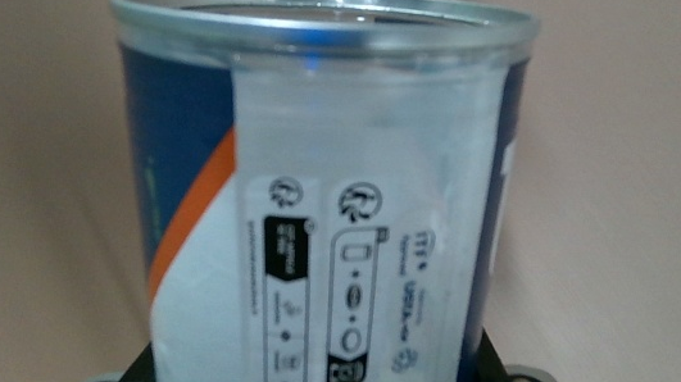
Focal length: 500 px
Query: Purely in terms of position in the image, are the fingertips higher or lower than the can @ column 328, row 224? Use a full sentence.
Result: The fingertips are lower in the image.
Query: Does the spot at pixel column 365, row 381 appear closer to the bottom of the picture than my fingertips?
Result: Yes.
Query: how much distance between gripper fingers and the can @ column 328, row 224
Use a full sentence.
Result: The gap from the gripper tips to the can @ column 328, row 224 is around 9.4 centimeters.
